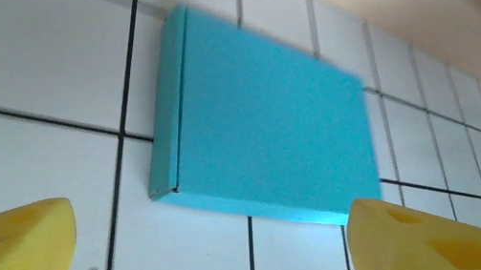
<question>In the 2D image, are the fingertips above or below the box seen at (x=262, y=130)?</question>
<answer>below</answer>
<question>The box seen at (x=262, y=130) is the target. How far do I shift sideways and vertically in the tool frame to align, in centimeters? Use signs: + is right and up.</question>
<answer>[3.7, -7.5]</answer>
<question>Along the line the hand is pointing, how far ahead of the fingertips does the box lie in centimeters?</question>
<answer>15.0</answer>
